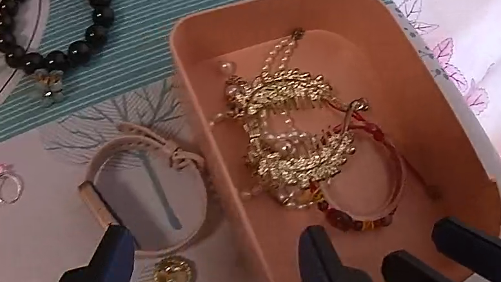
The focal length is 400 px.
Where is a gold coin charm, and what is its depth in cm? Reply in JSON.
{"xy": [171, 274], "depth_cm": 18.9}
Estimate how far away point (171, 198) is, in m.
0.209
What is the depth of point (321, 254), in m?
0.101
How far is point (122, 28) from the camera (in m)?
0.251
